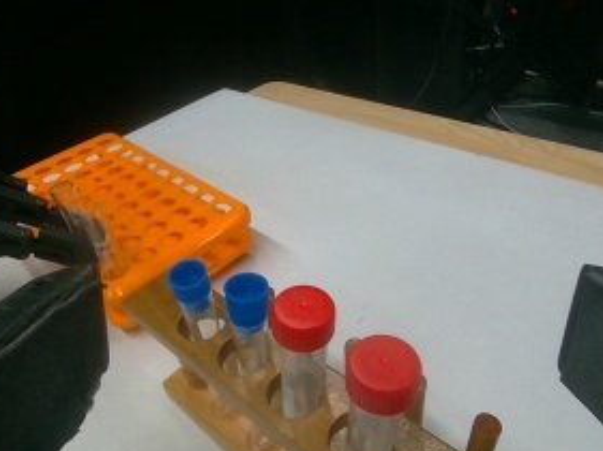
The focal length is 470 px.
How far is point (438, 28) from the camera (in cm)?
143.2
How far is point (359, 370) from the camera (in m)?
0.128
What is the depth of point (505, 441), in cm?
23.9
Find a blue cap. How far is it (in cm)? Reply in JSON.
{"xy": [245, 288], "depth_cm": 16.9}
